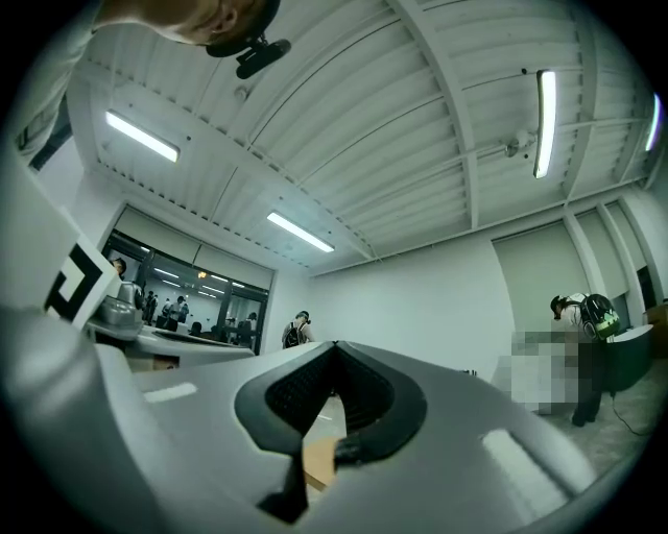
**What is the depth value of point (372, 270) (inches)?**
approximately 122.7 inches

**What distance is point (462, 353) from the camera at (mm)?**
approximately 1620 millimeters

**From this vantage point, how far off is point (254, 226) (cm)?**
approximately 260.6 centimeters

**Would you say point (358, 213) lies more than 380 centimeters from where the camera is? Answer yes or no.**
no

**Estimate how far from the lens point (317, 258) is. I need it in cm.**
approximately 357.4 centimeters

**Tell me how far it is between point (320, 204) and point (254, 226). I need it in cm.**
approximately 136.4 centimeters

